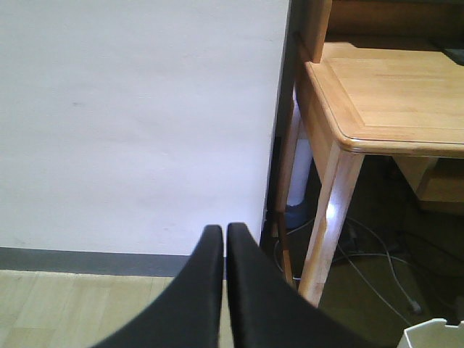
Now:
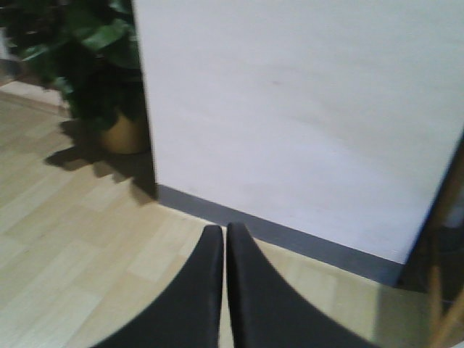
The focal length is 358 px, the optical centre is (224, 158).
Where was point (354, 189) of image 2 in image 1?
[193, 199]
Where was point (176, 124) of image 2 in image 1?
out of view
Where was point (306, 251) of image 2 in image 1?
[167, 271]
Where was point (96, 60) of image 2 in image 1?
out of view
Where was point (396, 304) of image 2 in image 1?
hidden
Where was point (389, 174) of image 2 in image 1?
[220, 176]
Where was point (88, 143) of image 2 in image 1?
out of view
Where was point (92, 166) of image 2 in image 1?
out of view
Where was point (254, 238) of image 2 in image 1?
[109, 274]
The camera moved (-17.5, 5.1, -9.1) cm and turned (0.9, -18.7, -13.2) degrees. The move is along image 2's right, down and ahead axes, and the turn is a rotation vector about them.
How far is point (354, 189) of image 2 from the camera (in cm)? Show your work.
Match in image 1: (193, 199)
Lens distortion: small
With the camera's turn undone = (193, 199) rotated by (-0.9, 18.7, 13.2) degrees = (301, 211)
Shift in x = 301 - 354 = -53 px
Pixels from centre = 301 - 224 = 77 px
Depth = (focal length × move right - pixels from centre × move ahead) / shift = (358 × (-17.5) - 77 × (-9.1)) / (-53) = (-6265 - (-700.7)) / (-53) = -5564.3 / (-53) = 105.0 cm
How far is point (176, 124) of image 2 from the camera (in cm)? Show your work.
Match in image 1: out of view, so can't triangulate
Depth by eye ≈ 122.3 cm
